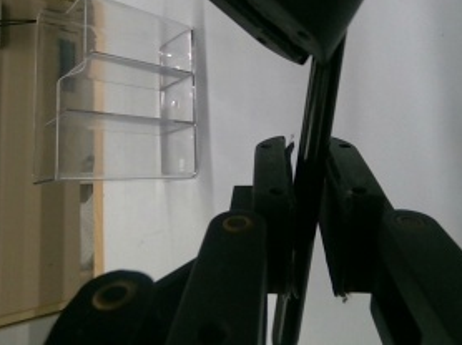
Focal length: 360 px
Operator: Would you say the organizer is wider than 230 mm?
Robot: no
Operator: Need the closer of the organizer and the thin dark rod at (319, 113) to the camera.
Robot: Closer: the thin dark rod
